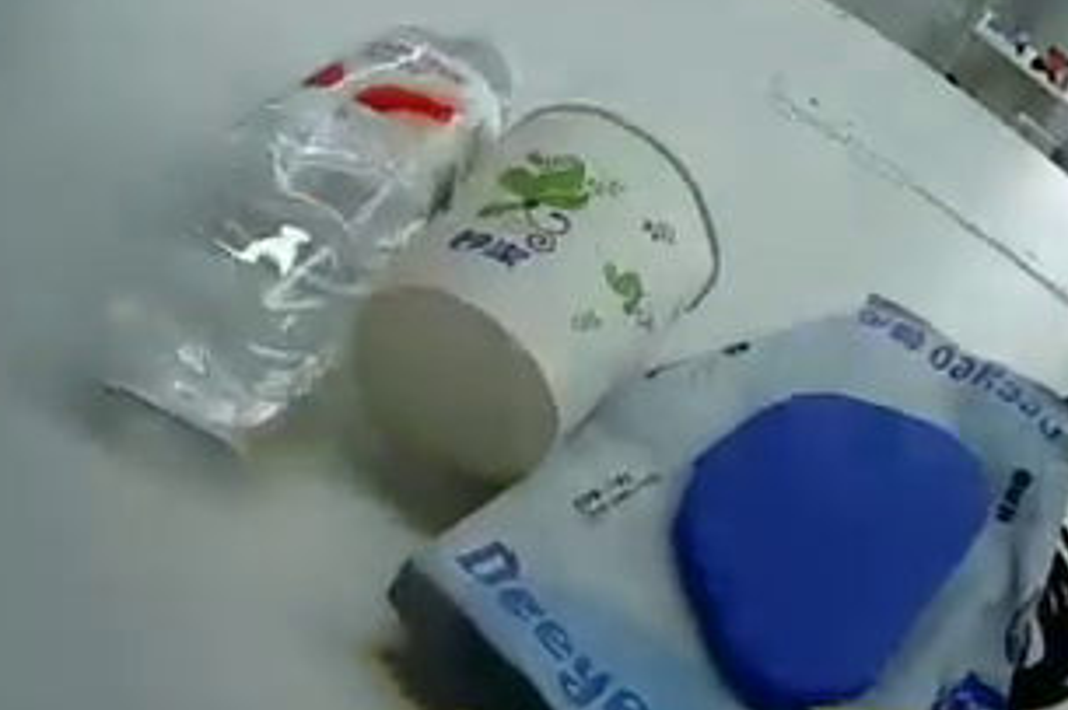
the paper cup near 537,285 width estimate = 53 millimetres
the paper cup near 537,285 maximum length = 102 millimetres
the paper cup near 537,285 or the blue-and-white tissue pack near 782,564 farther away = the blue-and-white tissue pack
